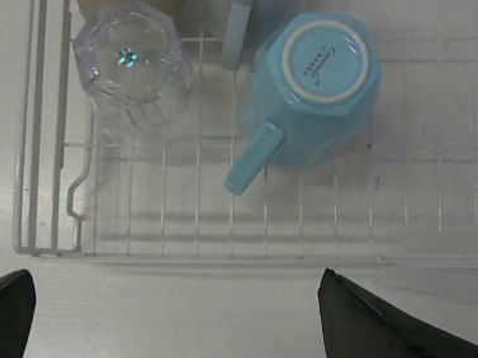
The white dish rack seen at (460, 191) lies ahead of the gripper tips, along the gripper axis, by 8.3 in.
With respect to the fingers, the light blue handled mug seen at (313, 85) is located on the right.
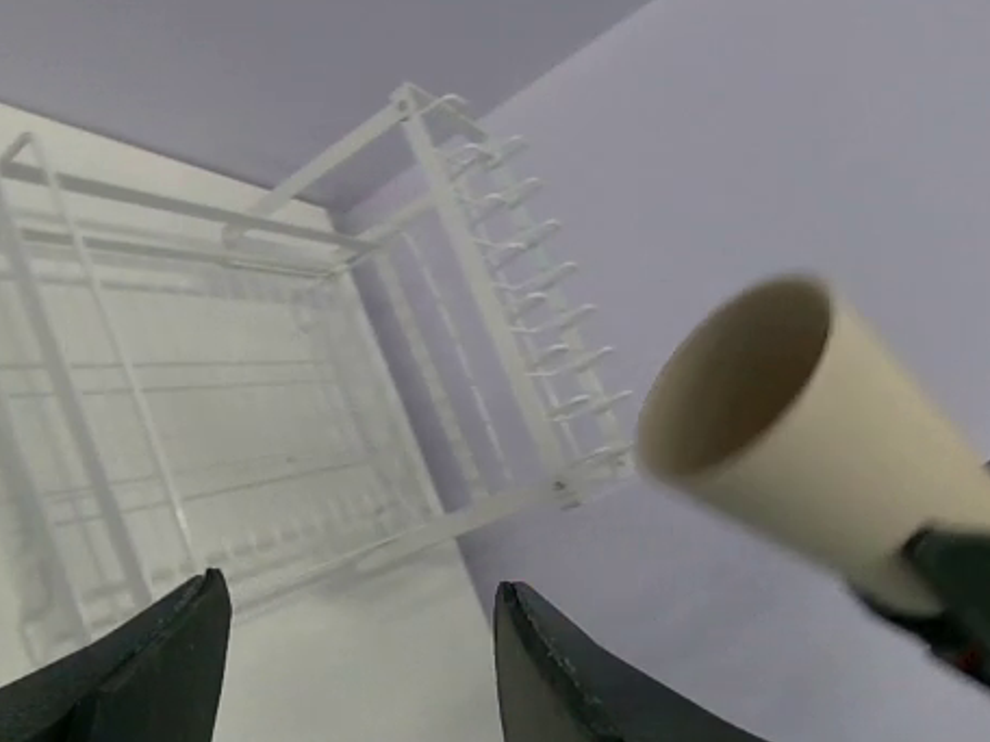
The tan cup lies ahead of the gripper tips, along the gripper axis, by 4.3 in.
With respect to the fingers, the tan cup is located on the right.
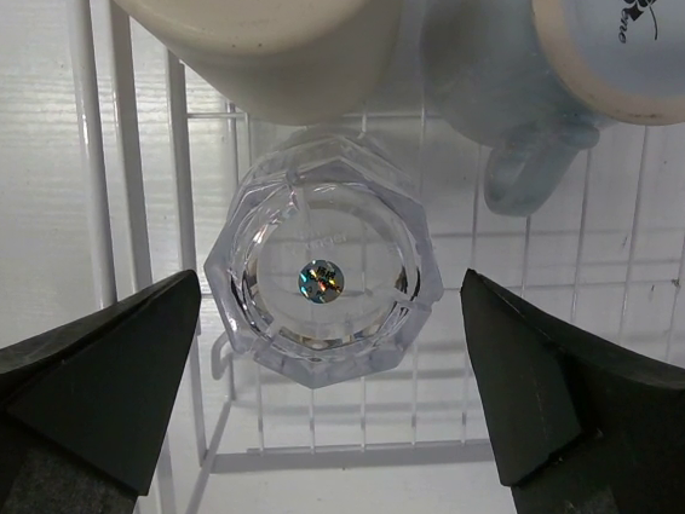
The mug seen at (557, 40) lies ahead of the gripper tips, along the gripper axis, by 1.1 in.
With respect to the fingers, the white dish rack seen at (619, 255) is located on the right.
